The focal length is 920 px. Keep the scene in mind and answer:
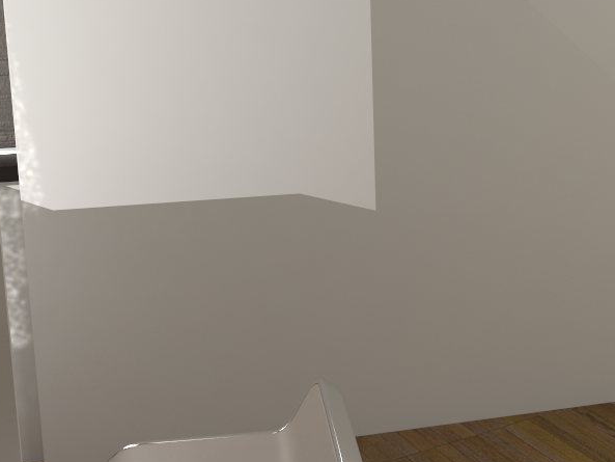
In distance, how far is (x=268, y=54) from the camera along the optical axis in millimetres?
2863

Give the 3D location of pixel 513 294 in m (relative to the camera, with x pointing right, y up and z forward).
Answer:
(0.73, -0.22, 3.24)

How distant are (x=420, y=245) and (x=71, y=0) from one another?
137 centimetres

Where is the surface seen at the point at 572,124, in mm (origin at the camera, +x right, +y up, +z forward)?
(918, 368, 3118)

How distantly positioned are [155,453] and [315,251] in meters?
1.43

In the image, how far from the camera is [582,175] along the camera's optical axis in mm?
3177

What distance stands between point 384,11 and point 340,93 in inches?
11.7

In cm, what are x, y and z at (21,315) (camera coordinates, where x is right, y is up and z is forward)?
(-92, -27, 305)

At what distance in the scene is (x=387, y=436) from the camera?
3.26 meters

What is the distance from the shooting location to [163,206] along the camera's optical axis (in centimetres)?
293

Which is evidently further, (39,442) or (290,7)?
(39,442)

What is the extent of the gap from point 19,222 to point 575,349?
1.98 m

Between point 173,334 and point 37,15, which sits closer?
point 37,15

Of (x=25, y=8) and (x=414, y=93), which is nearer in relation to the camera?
(x=25, y=8)

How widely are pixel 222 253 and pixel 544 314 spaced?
118cm

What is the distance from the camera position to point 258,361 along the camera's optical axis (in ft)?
10.2

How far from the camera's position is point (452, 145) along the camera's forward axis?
3.06m

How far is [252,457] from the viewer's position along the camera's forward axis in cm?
167

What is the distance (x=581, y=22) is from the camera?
303cm

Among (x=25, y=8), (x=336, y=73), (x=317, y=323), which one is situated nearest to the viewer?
(x=25, y=8)

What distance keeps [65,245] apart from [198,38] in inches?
29.8

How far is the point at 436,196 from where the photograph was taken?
309 centimetres

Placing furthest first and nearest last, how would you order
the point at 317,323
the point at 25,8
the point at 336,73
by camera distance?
the point at 317,323
the point at 336,73
the point at 25,8
